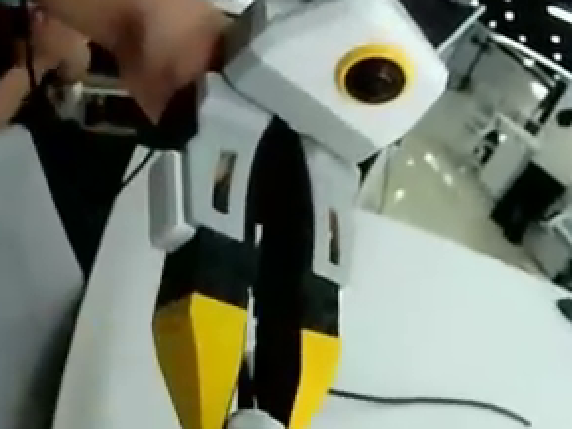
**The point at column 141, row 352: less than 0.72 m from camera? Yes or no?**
Yes.

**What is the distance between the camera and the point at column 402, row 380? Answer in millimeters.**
The depth is 420 mm.

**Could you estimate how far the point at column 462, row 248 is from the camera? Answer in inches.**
Approximately 29.9 in.

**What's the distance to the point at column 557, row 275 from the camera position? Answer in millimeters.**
2824 mm or so.

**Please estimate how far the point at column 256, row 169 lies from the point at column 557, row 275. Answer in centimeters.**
It's about 347.6 cm.

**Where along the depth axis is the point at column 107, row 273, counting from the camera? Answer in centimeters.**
Its depth is about 37.0 cm.

